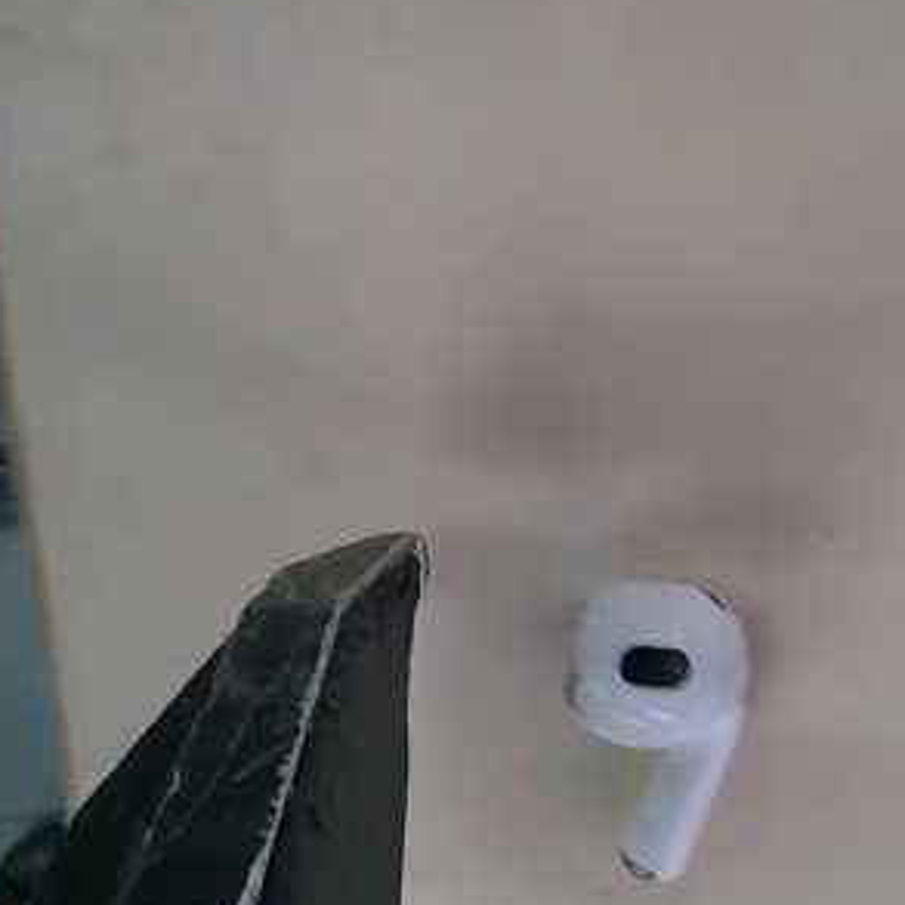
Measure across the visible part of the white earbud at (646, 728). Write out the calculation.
Actual size ≈ 1.4 cm
Edge pixels: (583, 721), (736, 740)
Size in pixels = sqrt((736 - 583)^2 + (740 - 721)^2) = 154 px
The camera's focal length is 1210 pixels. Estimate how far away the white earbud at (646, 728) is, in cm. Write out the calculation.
Distance = focal length * actual size / size in pixels = 1210 * 1.4 / 154 = 11.0 cm
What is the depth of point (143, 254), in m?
0.10
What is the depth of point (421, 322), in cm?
10.3
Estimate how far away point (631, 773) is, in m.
0.11
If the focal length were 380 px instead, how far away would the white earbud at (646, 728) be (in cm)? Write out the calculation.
Distance = focal length * actual size / size in pixels = 380 * 1.4 / 154 = 3.5 cm
